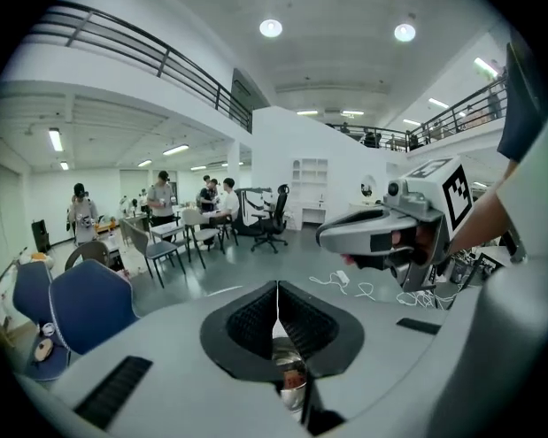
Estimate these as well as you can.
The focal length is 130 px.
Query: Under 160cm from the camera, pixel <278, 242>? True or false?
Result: false
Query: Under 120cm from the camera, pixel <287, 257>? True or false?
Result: false
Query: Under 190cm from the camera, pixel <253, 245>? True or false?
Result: false
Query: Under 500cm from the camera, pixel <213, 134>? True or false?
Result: true
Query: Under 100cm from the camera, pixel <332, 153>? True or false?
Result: false
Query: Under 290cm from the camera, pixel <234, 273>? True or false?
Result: true
